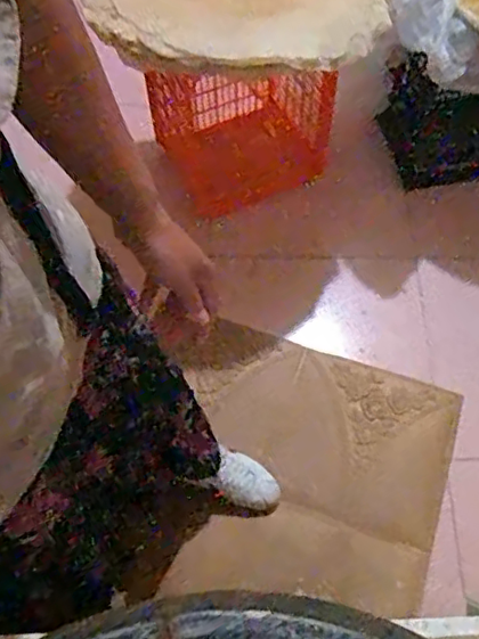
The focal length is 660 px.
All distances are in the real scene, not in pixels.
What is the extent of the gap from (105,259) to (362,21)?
0.74 m

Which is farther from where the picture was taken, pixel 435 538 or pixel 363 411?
pixel 363 411

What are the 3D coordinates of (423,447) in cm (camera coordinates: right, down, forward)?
(35.1, 24.4, 123.8)

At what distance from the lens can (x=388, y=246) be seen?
1504 mm

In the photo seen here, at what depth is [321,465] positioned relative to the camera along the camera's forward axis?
1259 millimetres

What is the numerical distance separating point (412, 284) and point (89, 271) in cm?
95.3

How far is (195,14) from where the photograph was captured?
1248 mm

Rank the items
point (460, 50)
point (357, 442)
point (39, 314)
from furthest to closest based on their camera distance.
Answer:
point (357, 442) → point (460, 50) → point (39, 314)

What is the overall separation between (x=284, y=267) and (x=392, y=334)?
282mm

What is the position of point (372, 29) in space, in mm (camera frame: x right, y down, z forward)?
(233, -509, 1142)

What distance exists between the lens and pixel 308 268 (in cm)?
146.9

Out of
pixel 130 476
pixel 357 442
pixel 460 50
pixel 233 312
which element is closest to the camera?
pixel 130 476

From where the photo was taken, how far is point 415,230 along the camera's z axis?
149.7 cm

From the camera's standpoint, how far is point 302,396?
132.4cm

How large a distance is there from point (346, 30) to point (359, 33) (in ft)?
0.09

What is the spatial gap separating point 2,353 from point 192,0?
97.3 centimetres

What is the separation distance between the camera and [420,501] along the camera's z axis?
1195 millimetres

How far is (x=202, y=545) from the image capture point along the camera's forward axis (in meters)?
1.17

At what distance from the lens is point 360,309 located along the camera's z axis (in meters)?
1.43

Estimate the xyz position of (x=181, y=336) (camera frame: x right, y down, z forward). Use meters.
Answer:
(-0.117, 0.035, 1.367)

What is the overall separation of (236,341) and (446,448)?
47.0 cm

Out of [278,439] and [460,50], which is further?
[278,439]

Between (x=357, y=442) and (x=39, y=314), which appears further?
(x=357, y=442)
